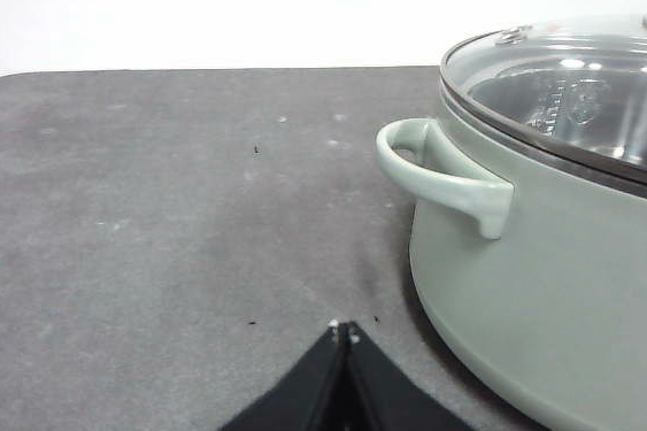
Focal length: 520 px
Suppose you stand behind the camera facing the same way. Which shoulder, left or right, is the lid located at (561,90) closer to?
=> right
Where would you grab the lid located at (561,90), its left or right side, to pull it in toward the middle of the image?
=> left
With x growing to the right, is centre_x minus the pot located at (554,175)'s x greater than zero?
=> no
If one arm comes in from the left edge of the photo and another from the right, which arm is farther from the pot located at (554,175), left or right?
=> left
